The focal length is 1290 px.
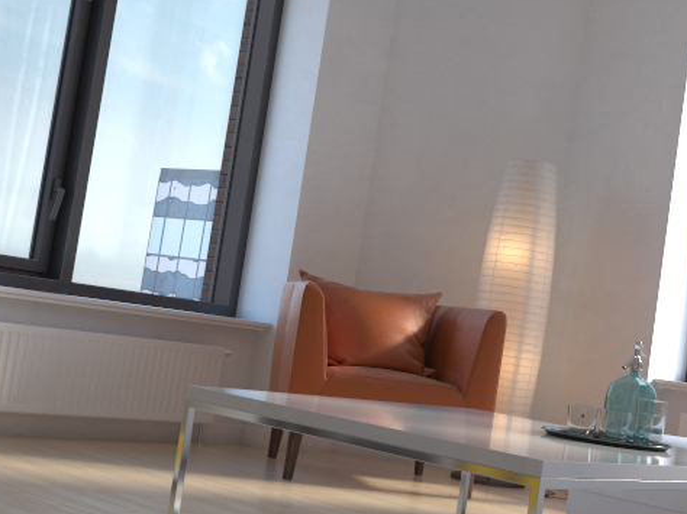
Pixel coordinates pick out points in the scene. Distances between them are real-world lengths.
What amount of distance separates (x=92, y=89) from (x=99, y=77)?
0.21 feet

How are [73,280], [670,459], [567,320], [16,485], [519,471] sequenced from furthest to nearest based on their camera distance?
[567,320] > [73,280] > [16,485] > [670,459] > [519,471]

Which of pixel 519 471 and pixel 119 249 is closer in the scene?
pixel 519 471

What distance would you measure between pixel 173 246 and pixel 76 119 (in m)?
0.82

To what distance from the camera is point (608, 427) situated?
3067 mm

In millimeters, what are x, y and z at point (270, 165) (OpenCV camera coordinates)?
(-360, -454, 6439)

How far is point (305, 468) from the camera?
5.65 meters

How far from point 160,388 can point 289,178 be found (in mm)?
1224

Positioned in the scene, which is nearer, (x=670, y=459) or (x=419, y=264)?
(x=670, y=459)

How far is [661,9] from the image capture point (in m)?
6.26

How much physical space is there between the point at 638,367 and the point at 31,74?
3462 millimetres

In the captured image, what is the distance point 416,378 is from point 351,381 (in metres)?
0.30

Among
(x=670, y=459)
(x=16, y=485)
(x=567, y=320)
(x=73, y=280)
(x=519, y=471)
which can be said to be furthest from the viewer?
(x=567, y=320)

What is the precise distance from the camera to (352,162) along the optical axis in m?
6.47

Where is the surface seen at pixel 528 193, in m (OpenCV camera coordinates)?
(0.88, -0.30, 6.04)

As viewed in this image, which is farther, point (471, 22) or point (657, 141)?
point (471, 22)

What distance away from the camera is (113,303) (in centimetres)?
564

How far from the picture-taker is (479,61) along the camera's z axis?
6586 mm

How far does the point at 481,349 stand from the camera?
5303mm

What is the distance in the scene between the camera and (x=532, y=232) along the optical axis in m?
6.02

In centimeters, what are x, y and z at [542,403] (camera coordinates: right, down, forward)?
(101, 74, 645)

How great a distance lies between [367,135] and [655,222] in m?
1.51

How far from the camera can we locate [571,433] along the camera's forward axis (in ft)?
10.2
